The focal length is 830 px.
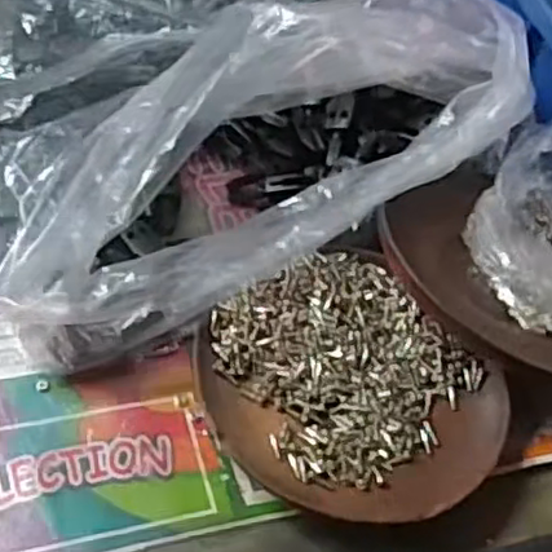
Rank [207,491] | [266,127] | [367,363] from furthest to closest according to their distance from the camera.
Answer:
1. [266,127]
2. [367,363]
3. [207,491]

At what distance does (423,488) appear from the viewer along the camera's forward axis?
29.2cm

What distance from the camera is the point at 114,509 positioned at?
0.28 m

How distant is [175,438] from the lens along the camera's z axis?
0.991 ft

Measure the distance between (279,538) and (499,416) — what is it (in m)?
0.09

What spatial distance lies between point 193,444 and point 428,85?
19.2 cm

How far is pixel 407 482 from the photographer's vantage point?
11.59 inches

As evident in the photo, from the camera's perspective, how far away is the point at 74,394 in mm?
307

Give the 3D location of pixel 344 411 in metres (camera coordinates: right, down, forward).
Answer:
(0.025, 0.050, 0.308)

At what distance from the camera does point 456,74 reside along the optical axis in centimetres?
37.3

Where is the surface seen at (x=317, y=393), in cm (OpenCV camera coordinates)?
(1.5, 4.4, 31.2)

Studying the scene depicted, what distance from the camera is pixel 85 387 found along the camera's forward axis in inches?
12.20

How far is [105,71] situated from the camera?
1.229 feet

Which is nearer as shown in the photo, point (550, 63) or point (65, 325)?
point (65, 325)

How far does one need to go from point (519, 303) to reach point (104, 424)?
17.1 centimetres

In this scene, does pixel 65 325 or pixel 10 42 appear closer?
pixel 65 325

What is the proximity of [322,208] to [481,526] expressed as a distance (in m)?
0.13

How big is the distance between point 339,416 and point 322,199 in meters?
0.09

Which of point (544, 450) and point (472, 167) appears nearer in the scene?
point (544, 450)

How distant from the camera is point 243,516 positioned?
0.29m

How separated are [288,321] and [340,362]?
2.5 centimetres

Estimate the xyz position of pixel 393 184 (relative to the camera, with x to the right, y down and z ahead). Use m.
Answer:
(0.048, -0.038, 0.341)

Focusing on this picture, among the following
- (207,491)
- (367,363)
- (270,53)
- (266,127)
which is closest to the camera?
(207,491)
